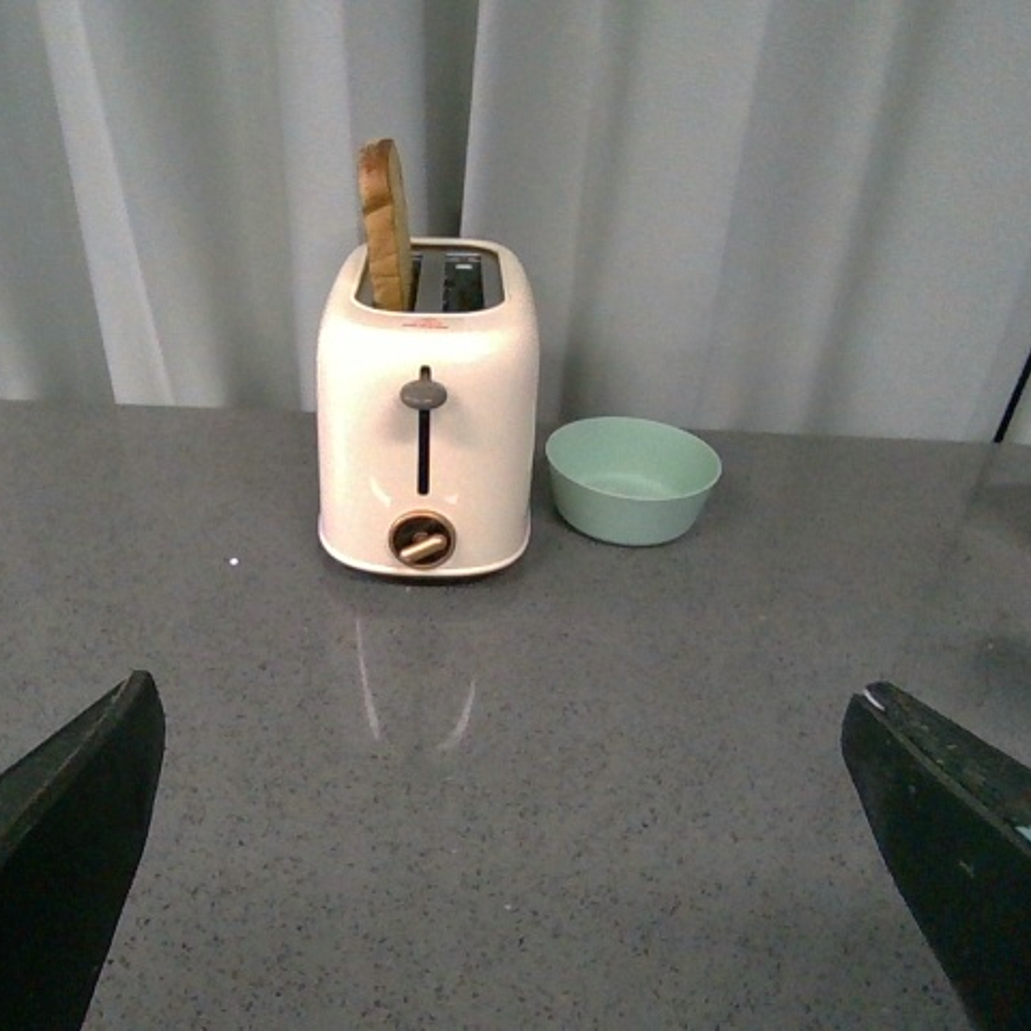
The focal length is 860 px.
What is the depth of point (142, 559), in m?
0.562
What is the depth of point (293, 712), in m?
0.441
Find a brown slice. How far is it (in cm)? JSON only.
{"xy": [381, 162], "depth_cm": 48.7}
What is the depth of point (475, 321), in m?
0.468
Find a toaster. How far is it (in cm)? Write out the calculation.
Pixel: (424, 387)
Edge pixels: (318, 408), (533, 408)
Size in pixels = 533 − 318 = 215 px
Actual size ≈ 12.1 cm
Depth = focal length × actual size / size in pixels = 860 × 12.1 / 215 = 48.4 cm
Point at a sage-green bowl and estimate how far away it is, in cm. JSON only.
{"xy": [632, 460], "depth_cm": 65.2}
